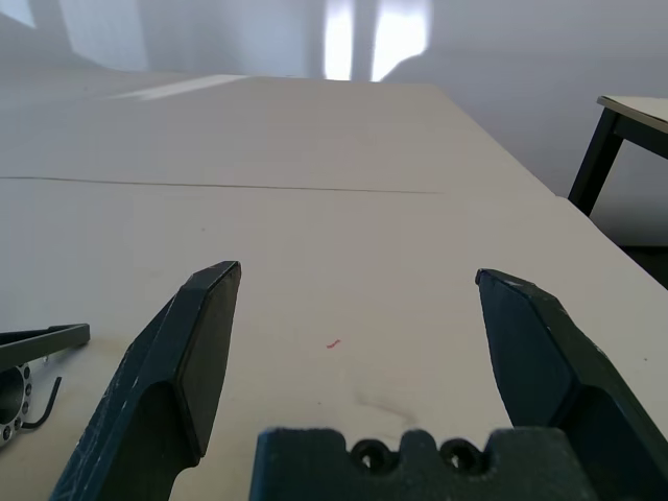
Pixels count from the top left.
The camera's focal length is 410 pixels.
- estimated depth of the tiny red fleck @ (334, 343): 24 cm
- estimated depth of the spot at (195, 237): 32 cm
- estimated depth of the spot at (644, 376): 22 cm
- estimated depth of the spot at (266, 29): 78 cm
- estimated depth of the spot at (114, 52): 78 cm
